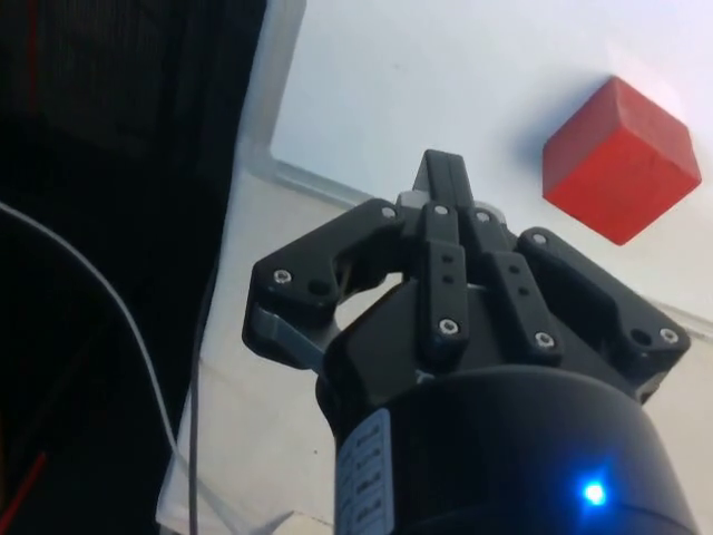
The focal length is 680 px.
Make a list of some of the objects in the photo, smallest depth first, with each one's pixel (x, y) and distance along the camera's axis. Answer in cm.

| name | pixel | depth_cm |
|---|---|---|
| red cube | [621, 162] | 30.3 |
| white board | [372, 85] | 36.2 |

